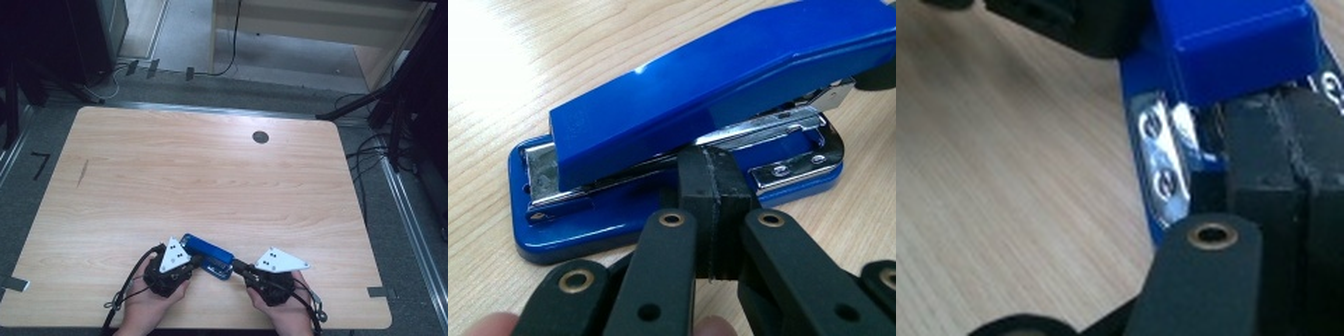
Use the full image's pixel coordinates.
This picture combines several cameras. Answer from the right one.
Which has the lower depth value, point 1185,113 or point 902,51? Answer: Point 1185,113.
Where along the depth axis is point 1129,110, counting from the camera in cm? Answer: About 15.5 centimetres.
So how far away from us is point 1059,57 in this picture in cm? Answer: About 19.4 centimetres.
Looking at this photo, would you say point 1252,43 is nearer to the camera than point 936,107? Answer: Yes.
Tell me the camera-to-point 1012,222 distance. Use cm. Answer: About 16.4 centimetres.
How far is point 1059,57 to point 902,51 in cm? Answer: About 5.7 centimetres.
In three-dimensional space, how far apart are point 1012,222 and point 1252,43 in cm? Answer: About 9.1 centimetres.
